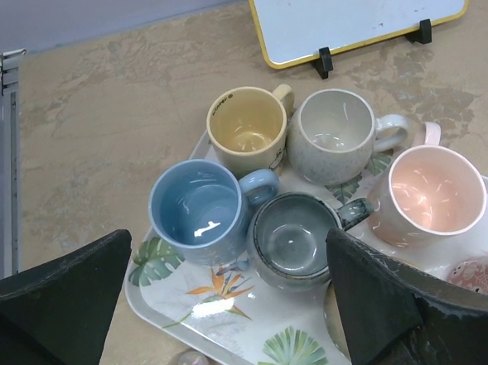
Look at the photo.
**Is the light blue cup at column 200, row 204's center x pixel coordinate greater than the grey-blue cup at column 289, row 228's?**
No.

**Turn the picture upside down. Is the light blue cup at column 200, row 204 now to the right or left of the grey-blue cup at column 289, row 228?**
Right.

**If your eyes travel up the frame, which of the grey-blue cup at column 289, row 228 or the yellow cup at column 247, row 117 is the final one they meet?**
The yellow cup.

